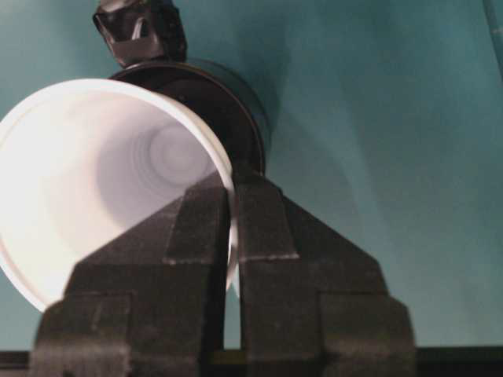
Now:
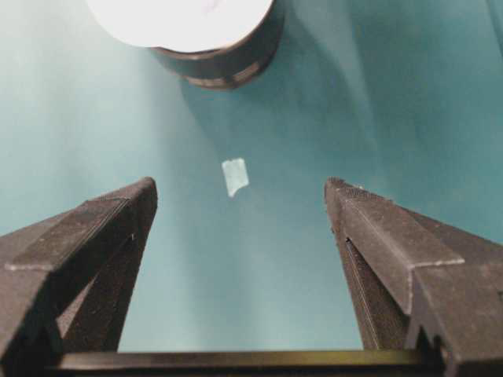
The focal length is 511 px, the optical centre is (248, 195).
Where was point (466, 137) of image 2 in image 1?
[485, 227]
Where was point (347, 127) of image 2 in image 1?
[357, 229]
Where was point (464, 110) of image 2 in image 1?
[484, 199]
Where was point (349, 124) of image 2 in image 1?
[358, 226]
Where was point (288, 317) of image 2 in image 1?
out of view
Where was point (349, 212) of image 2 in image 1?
moved
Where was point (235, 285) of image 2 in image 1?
out of view
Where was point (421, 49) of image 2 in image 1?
[435, 139]
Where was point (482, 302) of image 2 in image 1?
on the gripper
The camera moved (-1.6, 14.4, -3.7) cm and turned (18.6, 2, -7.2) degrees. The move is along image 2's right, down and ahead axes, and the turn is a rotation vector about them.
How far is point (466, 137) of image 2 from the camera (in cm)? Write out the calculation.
In image 1: (485, 227)
Lens distortion: small
Without the rotation = (485, 227) rotated by (-18.6, -2, 7.2) degrees = (466, 433)
Disparity in y = 433 - 137 = 296 px
Pixels from centre = 433 - 195 = 238 px
Depth = (focal length * move down - pixels from centre * move ahead) / disparity = (511 * 14.4 - 238 * (-3.7)) / 296 = (7358.4 - (-880.6)) / 296 = 8239 / 296 = 27.8 cm
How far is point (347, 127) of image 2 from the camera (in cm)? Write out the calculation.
In image 1: (357, 229)
Lens distortion: small
Without the rotation = (357, 229) rotated by (-18.6, -2, 7.2) degrees = (330, 418)
Disparity in y = 418 - 127 = 291 px
Pixels from centre = 418 - 195 = 223 px
Depth = (focal length * move down - pixels from centre * move ahead) / disparity = (511 * 14.4 - 223 * (-3.7)) / 291 = (7358.4 - (-825.1)) / 291 = 8183.5 / 291 = 28.1 cm
